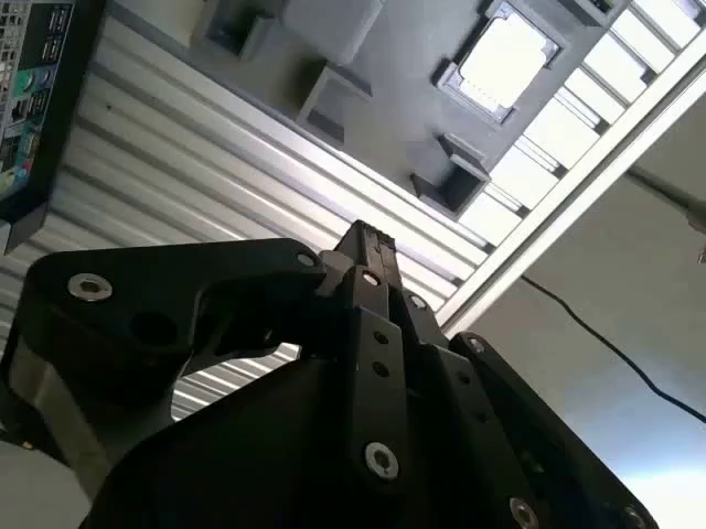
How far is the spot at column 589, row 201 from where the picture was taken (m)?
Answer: 0.339
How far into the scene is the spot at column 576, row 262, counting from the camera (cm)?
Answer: 135.9
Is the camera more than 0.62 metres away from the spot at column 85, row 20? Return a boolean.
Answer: False
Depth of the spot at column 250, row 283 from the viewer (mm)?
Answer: 93
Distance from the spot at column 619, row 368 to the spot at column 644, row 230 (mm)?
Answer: 619
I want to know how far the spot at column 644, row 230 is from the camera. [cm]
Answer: 130.2
